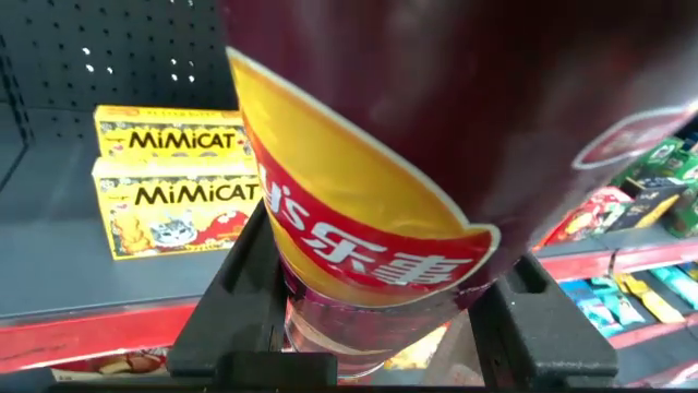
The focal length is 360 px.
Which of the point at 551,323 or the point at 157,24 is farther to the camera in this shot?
the point at 157,24

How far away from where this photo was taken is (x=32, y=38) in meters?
0.40

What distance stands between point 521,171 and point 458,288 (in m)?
0.03

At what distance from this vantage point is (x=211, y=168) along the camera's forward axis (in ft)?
1.10

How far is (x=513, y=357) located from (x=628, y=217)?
0.65m

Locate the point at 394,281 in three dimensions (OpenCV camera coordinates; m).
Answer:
(0.009, 0.016, 0.066)

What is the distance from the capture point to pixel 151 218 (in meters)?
0.34

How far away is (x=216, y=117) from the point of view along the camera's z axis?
1.355 ft

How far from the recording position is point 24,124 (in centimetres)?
44.6

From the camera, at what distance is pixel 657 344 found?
111.9cm

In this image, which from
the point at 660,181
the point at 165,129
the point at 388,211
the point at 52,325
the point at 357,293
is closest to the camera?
the point at 388,211

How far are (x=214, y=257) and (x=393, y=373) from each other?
49.3 centimetres

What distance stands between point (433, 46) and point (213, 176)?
1.086ft

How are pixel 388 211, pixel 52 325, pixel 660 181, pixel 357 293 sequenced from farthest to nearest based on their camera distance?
pixel 660 181
pixel 52 325
pixel 357 293
pixel 388 211

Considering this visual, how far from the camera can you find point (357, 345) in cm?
10.0

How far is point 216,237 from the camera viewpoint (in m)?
0.38

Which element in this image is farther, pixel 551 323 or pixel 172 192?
pixel 172 192

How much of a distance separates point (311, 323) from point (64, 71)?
497mm

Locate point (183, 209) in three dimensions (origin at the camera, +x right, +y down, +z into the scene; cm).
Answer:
(-15.7, 1.6, 34.6)

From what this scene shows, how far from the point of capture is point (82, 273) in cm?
33.7

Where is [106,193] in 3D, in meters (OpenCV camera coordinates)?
(-0.209, 0.001, 0.312)

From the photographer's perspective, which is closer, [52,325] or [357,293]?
[357,293]

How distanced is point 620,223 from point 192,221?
62.8cm
